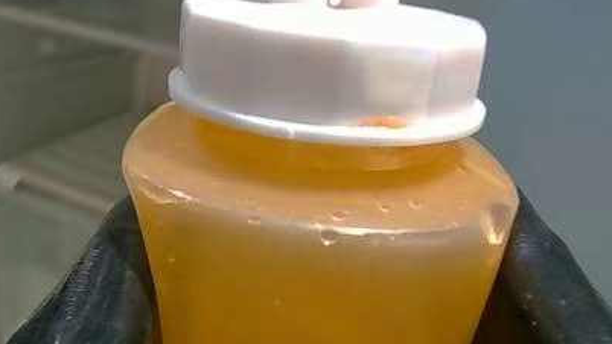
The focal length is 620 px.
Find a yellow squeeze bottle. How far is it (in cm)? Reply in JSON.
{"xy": [326, 216], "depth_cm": 5.9}
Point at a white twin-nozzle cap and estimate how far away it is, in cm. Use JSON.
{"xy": [296, 63], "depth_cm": 5.9}
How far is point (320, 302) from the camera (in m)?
0.06
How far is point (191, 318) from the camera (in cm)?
6.6
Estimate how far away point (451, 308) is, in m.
0.07
